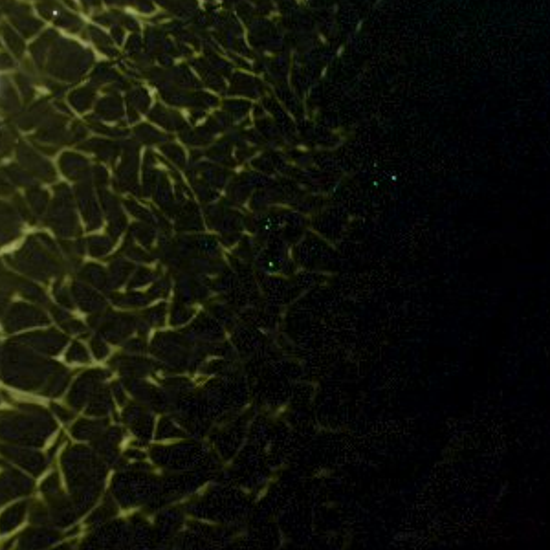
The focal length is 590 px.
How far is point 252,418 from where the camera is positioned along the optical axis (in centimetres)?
784

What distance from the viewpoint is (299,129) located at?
36.9 feet

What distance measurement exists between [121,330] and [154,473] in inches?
78.8

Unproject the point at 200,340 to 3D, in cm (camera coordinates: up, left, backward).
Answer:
(-97, 109, -825)

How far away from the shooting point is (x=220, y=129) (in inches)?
406

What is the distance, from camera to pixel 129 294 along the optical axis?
807 centimetres

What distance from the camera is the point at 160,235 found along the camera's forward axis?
28.1 ft

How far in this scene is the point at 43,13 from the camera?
895cm

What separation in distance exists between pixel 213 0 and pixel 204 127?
98.4 inches

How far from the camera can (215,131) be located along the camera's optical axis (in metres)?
10.2

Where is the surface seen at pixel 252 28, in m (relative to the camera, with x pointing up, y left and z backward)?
(4.32, 0.51, -11.56)

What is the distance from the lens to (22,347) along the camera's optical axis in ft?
23.1

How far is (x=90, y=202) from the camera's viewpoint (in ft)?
27.2

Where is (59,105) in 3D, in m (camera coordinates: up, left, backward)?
(2.35, 3.14, -8.69)
